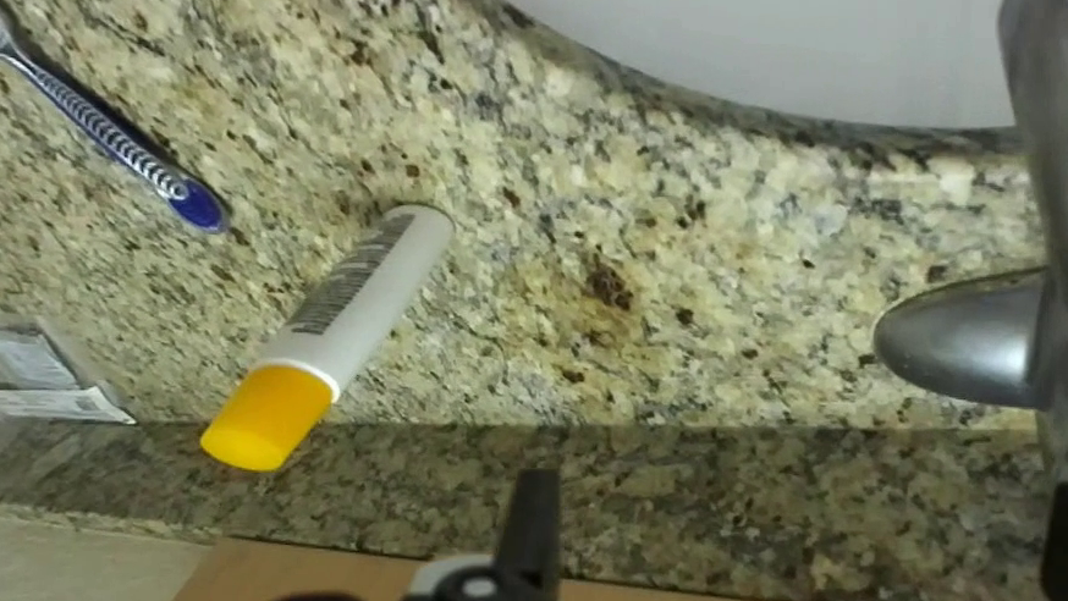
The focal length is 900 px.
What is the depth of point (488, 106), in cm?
29.2
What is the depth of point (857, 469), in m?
0.326
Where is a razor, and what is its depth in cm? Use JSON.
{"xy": [93, 120], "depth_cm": 35.9}
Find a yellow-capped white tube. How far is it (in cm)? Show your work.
Position in the image: (356, 308)
Edge pixels: (231, 466), (428, 206)
Apparent size = √((428 − 231)² + (466 − 206)²) = 326 px
True size ≈ 11.7 cm
Depth = focal length × true size / apparent size = 900 × 11.7 / 326 = 32.3 cm
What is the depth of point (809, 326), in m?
0.310
